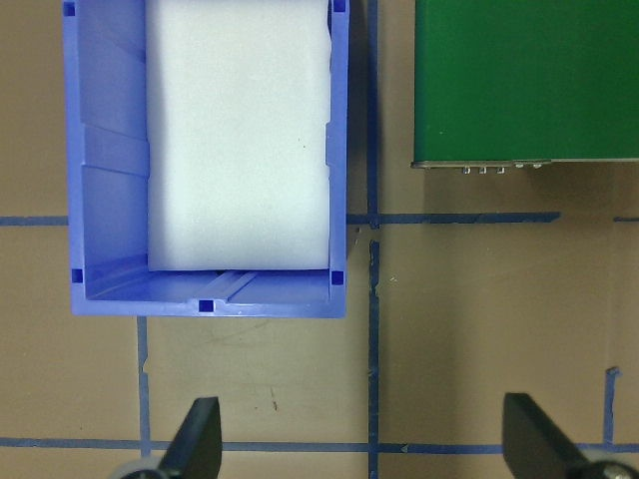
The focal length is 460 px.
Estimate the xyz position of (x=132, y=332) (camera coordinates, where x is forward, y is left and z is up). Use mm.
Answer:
(481, 199, -97)

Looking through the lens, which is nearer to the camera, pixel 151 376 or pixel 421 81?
pixel 421 81

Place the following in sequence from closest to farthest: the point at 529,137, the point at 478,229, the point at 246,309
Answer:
the point at 246,309 < the point at 529,137 < the point at 478,229

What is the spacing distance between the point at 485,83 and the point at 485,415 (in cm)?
32.1

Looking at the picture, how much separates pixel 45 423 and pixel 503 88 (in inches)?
22.08

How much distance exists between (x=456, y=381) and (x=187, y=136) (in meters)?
0.358

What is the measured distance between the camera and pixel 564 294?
17.92 inches

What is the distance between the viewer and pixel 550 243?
453 millimetres

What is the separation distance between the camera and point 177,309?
1.077 feet

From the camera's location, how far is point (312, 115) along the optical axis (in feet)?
1.410

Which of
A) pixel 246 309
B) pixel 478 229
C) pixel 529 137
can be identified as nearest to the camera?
pixel 246 309

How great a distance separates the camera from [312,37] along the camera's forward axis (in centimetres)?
42.5

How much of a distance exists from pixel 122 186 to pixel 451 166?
278 mm

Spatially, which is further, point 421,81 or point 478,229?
point 478,229

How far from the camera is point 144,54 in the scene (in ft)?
1.409

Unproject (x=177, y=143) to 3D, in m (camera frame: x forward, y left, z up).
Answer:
(0.434, 0.138, 0.091)

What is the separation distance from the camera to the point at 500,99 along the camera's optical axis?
379 millimetres

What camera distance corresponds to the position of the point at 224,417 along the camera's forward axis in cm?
48.1

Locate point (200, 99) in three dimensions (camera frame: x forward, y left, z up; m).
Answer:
(0.432, 0.115, 0.132)

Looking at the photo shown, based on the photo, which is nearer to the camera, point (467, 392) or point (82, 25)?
point (82, 25)

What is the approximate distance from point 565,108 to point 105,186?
375 millimetres

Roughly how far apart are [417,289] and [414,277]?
0.041ft

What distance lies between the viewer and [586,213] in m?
0.449
